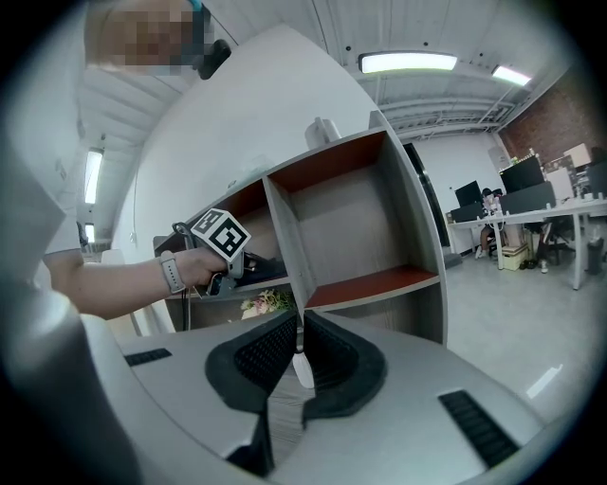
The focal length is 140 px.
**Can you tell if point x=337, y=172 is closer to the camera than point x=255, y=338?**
no

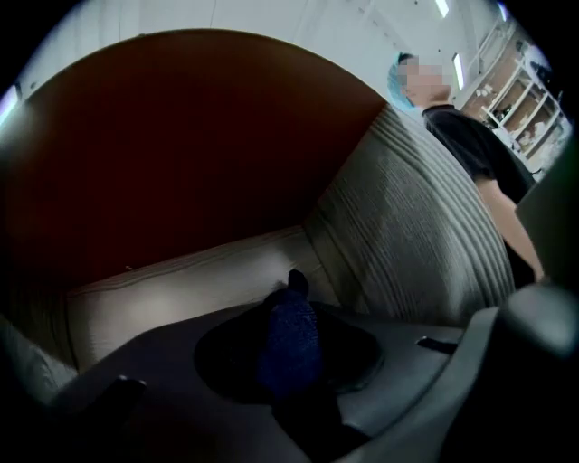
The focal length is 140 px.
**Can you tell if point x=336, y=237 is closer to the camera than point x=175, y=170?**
no

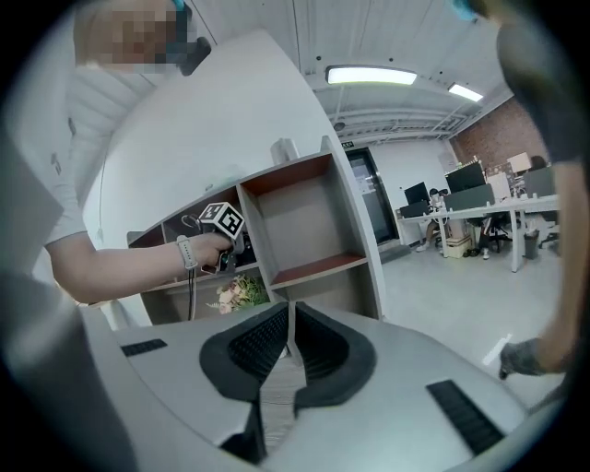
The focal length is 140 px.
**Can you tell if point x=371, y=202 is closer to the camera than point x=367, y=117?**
no

